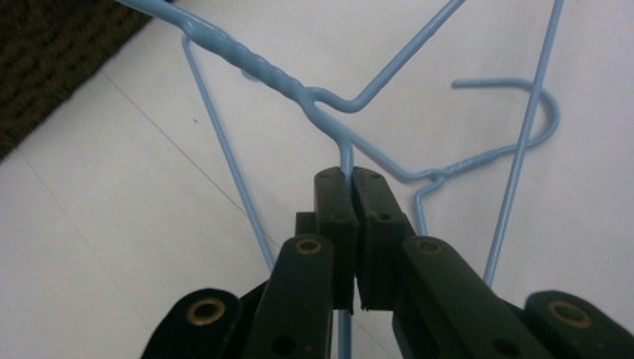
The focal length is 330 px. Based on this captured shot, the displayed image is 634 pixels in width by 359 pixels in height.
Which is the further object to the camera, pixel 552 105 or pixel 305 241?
pixel 552 105

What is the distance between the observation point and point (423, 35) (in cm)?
22.7

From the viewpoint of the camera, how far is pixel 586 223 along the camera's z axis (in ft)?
0.570

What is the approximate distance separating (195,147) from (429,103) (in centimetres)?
16.5

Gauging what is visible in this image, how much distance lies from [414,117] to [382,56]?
5.3cm

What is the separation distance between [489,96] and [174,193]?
21.9cm

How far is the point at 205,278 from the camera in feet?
0.667

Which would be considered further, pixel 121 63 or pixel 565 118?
pixel 121 63

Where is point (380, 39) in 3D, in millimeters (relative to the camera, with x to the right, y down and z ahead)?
(46, -100, 233)

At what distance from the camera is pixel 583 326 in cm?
5.1

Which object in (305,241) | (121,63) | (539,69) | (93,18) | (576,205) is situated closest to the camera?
(305,241)

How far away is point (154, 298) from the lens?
206 mm

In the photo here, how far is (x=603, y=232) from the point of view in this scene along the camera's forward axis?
0.171 metres

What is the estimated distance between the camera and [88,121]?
260 millimetres

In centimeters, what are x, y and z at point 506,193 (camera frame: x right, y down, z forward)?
(10.9, 0.9, 18.6)

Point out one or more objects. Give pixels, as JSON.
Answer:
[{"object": "blue wire hanger", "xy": [269, 71]}]

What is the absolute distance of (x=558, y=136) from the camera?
190 mm

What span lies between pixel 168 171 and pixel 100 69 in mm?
124
